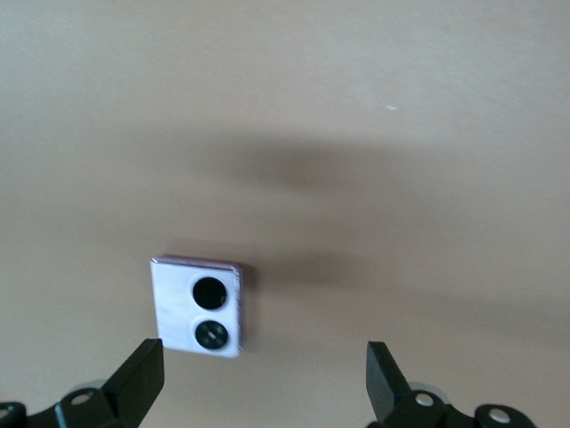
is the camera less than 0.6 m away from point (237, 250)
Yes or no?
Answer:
yes
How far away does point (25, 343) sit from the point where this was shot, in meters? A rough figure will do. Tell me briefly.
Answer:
The camera is 0.35 m from point (25, 343).
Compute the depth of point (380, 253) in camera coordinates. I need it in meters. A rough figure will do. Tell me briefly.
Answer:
0.26 m.
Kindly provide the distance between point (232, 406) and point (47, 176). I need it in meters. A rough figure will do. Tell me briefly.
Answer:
Roughly 0.26 m in a straight line.
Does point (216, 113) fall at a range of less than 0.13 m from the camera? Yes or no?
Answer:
no
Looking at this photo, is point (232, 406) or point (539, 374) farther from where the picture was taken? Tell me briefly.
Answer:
Point (232, 406) is more distant.
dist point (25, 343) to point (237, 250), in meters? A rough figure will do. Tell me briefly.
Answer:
Estimated: 0.26 m.
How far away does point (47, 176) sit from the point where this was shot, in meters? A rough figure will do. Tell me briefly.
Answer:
Its depth is about 0.29 m.
